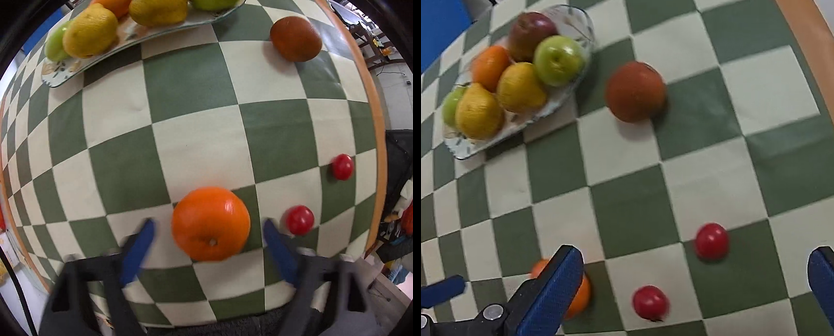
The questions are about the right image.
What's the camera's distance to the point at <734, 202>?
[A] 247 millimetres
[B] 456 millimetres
A
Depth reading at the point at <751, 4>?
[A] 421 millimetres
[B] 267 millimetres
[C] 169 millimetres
B
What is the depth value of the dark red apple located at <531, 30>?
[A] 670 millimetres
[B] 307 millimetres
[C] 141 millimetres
B
